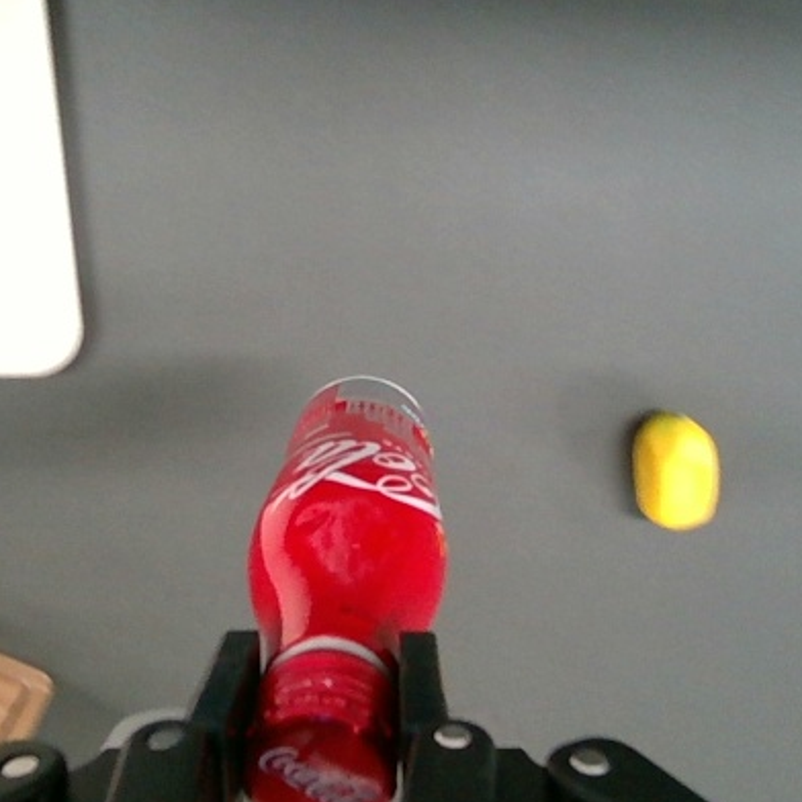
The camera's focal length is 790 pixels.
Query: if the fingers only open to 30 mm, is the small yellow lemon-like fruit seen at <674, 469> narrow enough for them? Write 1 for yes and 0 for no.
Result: 0
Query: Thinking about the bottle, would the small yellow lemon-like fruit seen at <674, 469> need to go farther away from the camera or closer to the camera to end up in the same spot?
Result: closer
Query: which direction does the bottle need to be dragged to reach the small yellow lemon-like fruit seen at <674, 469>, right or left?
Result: right
